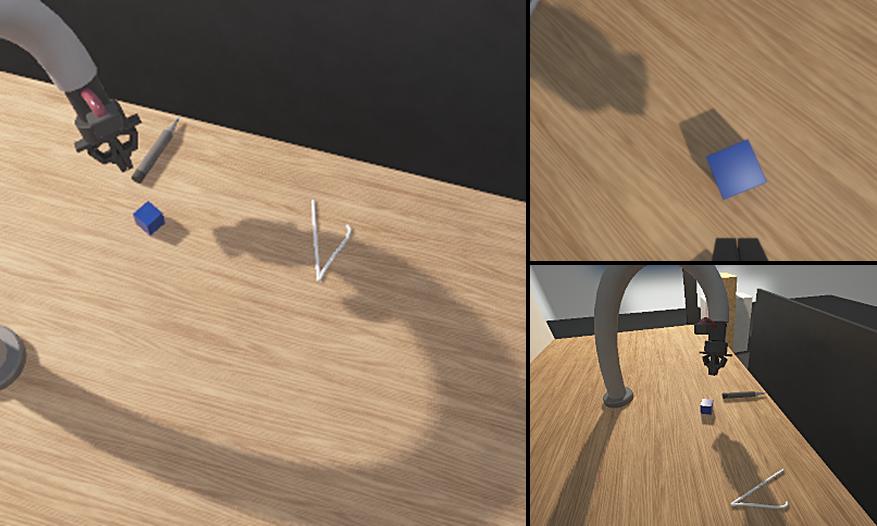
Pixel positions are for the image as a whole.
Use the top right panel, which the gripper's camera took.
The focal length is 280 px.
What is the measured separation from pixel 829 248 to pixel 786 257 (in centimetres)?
3.1

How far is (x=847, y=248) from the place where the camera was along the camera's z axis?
19.1 cm

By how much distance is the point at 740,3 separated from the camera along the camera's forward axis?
0.243 m

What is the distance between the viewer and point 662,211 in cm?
22.0

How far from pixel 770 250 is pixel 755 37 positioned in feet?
0.553

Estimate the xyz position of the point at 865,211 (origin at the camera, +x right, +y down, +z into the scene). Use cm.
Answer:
(11.4, 5.7, 19.3)

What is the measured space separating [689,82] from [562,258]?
176 mm

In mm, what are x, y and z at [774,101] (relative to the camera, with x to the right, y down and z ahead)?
(56, -23, 220)

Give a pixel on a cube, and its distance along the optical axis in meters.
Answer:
(736, 169), 0.185 meters

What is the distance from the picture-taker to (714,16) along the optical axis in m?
0.244

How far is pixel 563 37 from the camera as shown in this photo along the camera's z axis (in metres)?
0.269

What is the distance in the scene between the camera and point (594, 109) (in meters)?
0.248

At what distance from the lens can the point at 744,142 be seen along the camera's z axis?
18.7cm

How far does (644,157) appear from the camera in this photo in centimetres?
23.1
